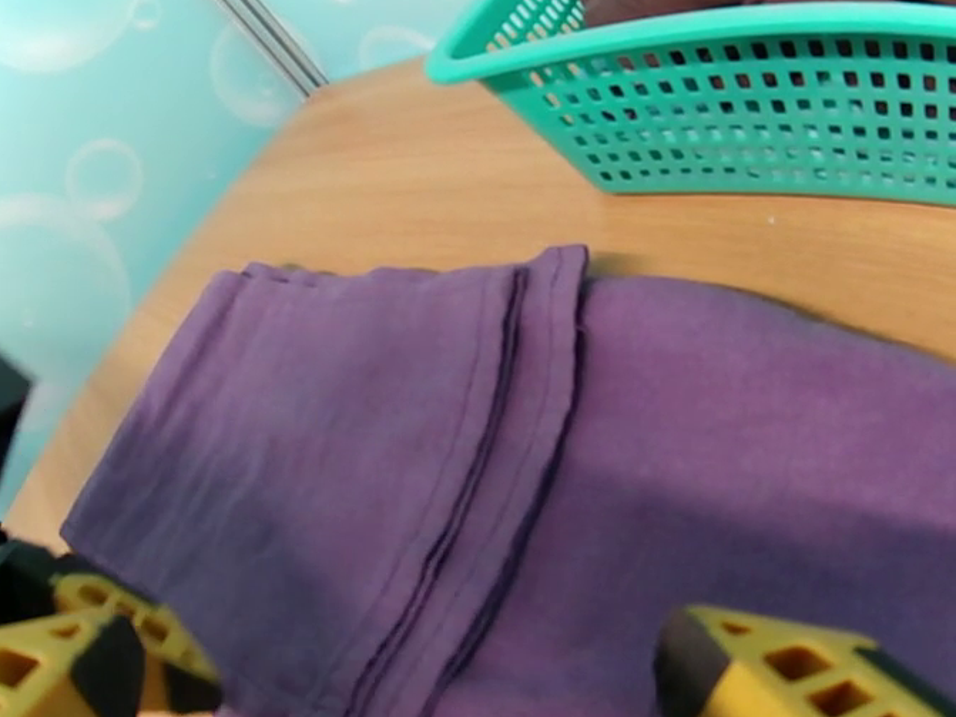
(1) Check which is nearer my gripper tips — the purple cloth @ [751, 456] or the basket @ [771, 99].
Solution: the purple cloth
